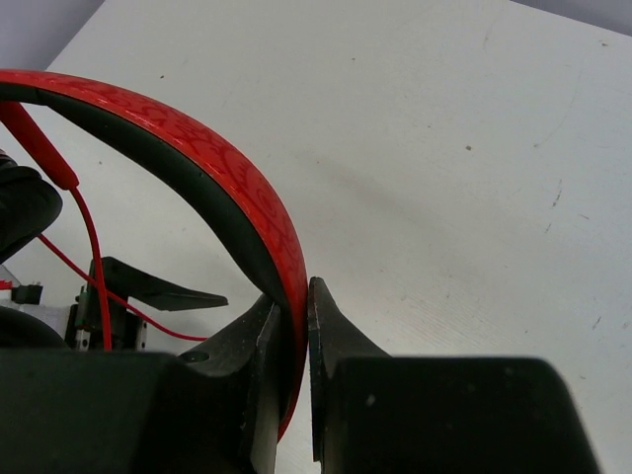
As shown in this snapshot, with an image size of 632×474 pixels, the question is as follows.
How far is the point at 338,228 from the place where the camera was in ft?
1.54

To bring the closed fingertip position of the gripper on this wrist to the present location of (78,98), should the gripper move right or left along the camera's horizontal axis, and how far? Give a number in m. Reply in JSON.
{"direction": "left", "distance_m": 0.060}

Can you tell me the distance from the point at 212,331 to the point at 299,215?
0.18 meters

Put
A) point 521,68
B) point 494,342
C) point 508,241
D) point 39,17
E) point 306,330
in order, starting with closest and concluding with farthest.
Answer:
point 306,330
point 494,342
point 508,241
point 521,68
point 39,17

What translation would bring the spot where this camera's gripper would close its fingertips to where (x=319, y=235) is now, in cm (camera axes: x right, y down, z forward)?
(1.0, -2.6, 32.4)

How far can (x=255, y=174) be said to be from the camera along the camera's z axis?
0.12m

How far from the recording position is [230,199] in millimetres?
108

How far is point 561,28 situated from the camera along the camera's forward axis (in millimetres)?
479

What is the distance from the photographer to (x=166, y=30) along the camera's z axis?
0.65 m

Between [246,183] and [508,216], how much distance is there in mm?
391

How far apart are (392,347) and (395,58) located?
37.9 centimetres

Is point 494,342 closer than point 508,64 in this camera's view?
Yes

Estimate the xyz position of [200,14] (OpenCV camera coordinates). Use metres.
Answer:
(-0.192, -0.381, 0.638)

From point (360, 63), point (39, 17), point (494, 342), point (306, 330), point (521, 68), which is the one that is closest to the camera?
point (306, 330)

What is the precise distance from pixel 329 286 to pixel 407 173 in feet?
0.55

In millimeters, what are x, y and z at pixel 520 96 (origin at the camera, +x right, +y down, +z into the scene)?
(248, -178, 465)

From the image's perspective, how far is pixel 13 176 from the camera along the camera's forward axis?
0.14 m

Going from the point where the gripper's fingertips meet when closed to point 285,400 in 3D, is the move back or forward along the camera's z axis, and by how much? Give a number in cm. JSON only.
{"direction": "back", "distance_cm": 2.5}

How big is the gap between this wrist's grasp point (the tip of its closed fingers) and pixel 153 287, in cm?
25.6

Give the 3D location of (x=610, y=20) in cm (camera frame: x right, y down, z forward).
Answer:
(35.5, -26.9, 46.3)

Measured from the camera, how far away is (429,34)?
522 mm

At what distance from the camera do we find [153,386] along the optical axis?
3.2 centimetres

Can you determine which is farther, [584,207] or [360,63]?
[360,63]

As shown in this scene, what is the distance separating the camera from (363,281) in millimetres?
444

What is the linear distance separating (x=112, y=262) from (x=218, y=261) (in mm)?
170

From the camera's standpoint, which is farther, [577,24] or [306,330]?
[577,24]

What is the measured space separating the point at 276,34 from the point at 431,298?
0.45m
